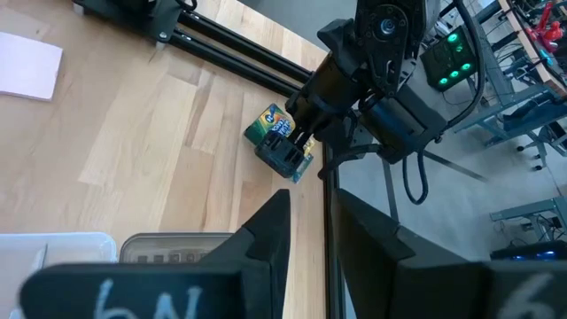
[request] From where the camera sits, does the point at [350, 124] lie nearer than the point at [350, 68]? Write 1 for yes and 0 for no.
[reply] 0
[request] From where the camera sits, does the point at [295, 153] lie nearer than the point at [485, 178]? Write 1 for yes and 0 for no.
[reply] 1
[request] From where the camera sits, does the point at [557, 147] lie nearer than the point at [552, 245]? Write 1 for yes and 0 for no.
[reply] 0
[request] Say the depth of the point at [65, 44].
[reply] 35.9 cm
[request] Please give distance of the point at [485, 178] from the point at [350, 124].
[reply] 320.1 cm
